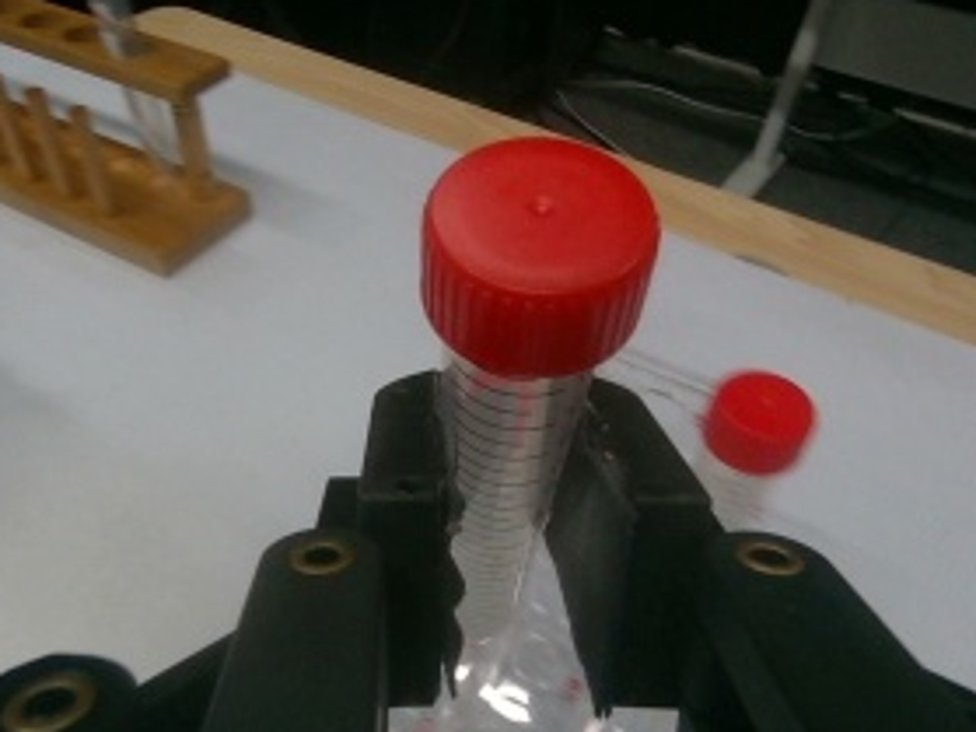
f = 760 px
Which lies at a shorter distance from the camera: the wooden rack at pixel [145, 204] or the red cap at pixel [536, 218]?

The red cap

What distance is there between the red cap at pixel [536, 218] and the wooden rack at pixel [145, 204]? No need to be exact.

38 cm

